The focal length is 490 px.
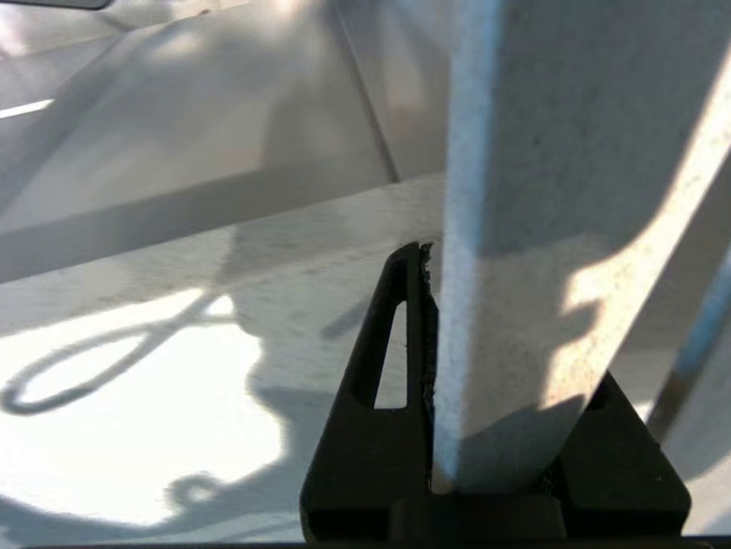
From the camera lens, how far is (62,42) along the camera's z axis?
2.617 ft

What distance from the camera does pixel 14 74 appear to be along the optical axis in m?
0.682

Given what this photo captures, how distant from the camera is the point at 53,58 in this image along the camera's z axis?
71.3 centimetres

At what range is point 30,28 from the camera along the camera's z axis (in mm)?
792

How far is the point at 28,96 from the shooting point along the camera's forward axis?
22.81 inches
